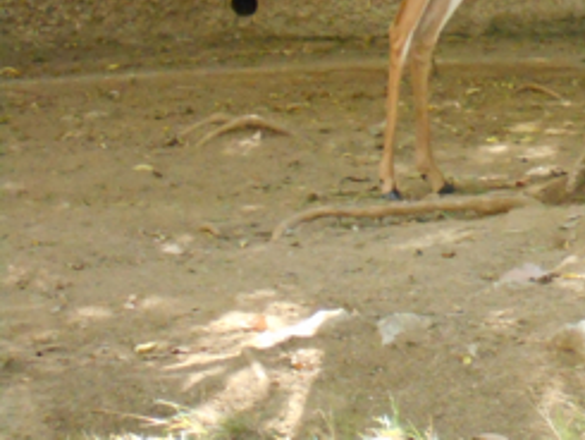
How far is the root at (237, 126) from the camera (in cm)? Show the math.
Endpoints: (168, 142), (287, 129)
Real span: about 29.2 cm
Span in pixels = sqrt((287 - 168)^2 + (142 - 129)^2) = 120 px
Focal length: about 5730 px
Depth = focal length * real span / span in pixels = 5730 * 29.2 / 120 = 1394.3 cm
